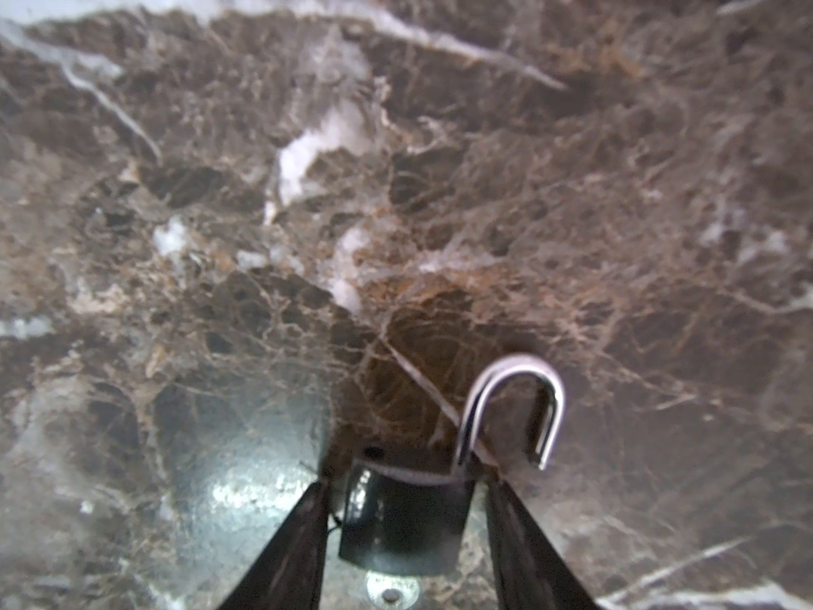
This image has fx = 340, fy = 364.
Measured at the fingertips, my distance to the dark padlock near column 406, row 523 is 11 millimeters.
